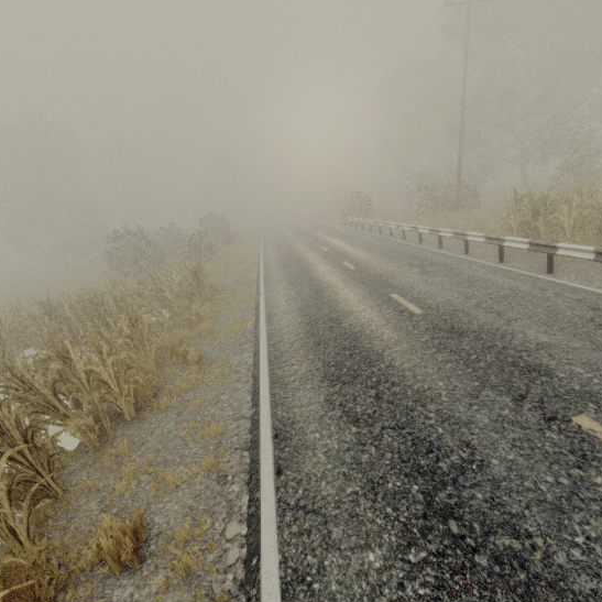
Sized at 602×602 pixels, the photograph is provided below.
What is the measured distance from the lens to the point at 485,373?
17.1 ft

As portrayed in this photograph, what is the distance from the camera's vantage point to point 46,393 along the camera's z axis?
6.19 meters

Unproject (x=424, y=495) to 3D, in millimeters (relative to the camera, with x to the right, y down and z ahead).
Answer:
(1214, 1928, 3436)

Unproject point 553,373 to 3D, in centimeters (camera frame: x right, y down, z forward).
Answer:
(347, 101, 492)

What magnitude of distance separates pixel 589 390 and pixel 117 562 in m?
5.80

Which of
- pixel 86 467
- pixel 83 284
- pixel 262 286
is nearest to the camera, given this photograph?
pixel 86 467

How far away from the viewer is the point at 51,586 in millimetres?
3233

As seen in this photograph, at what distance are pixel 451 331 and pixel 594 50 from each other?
28.6 meters

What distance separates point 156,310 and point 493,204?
75.5 ft

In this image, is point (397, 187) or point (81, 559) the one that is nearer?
point (81, 559)

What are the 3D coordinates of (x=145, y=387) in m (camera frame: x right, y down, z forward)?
(-3.06, 1.72, 6.80)

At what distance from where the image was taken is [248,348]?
337 inches

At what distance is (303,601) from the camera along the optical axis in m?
2.75

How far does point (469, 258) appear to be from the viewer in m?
12.4

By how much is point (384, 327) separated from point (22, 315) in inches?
513

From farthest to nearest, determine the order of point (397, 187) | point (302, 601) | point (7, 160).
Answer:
point (397, 187) > point (7, 160) > point (302, 601)

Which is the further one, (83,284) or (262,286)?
(83,284)

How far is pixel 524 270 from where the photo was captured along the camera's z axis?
10.3m

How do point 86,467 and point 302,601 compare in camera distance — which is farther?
point 86,467

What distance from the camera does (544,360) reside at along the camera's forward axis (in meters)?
5.28
